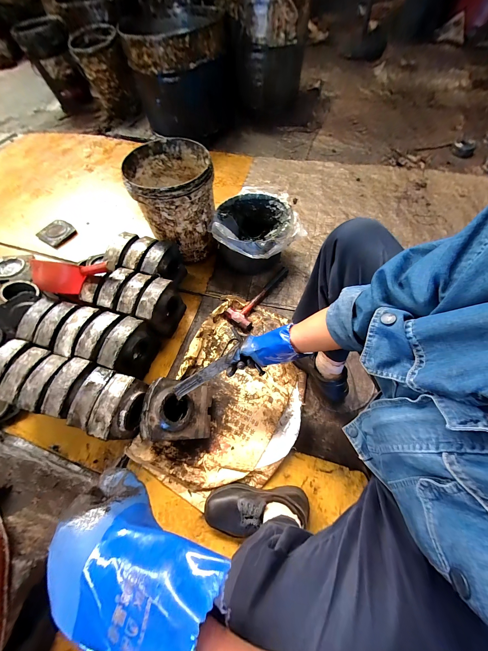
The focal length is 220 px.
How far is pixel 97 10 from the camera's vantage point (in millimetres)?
1159

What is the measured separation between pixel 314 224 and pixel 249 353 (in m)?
0.751

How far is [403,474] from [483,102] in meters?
1.817

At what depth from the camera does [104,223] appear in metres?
1.082

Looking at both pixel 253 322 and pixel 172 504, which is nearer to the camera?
pixel 172 504

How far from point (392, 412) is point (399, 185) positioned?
116.8cm

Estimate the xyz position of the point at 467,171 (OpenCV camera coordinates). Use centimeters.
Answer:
(99.3, -68.5, 99.3)

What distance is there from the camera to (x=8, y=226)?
1065 mm

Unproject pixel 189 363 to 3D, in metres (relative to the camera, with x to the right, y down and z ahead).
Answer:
(-0.182, 0.126, 0.743)

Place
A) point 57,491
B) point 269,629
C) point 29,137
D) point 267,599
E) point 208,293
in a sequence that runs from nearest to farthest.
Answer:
point 269,629, point 267,599, point 57,491, point 208,293, point 29,137

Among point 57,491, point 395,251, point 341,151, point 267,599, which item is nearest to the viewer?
point 267,599

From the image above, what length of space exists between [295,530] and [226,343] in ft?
1.839

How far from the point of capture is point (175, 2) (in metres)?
1.061

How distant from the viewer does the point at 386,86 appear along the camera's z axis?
1106mm

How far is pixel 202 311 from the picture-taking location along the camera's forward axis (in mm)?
870

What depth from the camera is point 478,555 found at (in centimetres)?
15.8

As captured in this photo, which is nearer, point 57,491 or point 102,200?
point 57,491

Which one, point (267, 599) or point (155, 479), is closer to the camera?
point (267, 599)

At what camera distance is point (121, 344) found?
0.631m

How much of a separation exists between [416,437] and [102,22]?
218.5 cm

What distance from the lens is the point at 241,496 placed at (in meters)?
0.566

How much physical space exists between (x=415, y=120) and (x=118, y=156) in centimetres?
153.3

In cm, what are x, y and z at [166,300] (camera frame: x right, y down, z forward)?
(-25.2, -8.0, 72.4)
